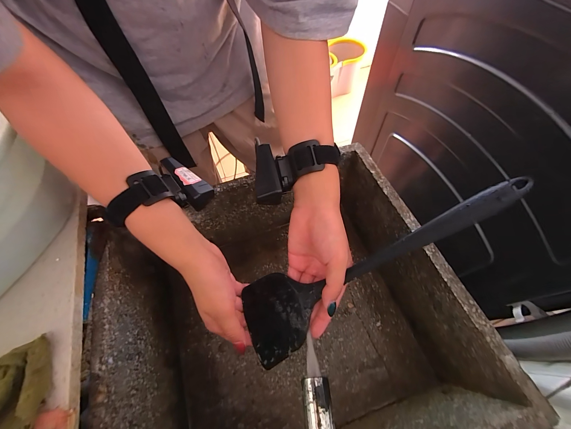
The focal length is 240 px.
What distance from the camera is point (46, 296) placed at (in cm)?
30.3

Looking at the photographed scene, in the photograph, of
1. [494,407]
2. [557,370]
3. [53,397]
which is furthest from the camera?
[557,370]

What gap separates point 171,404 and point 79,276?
255 millimetres

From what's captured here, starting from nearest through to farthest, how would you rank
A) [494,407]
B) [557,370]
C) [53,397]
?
1. [53,397]
2. [494,407]
3. [557,370]

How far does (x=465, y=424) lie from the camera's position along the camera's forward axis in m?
0.279

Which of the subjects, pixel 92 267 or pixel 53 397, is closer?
pixel 53 397

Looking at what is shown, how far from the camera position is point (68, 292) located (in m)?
0.303

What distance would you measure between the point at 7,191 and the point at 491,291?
0.697m

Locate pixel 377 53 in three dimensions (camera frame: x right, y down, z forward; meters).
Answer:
(0.199, -0.347, 0.518)

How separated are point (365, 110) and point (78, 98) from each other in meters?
0.593

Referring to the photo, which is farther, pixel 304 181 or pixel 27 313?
pixel 27 313

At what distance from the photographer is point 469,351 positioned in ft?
1.062

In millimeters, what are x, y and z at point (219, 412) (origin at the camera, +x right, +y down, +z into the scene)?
(-117, 353, 428)

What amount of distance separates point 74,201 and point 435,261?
1.765ft

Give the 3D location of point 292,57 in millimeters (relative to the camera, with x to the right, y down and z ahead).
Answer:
(7, -171, 261)

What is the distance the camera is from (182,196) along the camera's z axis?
280 mm

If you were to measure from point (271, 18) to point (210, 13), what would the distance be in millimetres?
111

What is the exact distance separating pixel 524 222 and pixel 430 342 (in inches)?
9.47

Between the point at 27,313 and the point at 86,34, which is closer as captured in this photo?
the point at 86,34

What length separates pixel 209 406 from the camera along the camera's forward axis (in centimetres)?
43.4

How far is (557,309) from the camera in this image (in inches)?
14.60

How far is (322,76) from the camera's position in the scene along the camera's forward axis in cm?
26.8

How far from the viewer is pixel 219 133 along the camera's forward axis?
1.723ft
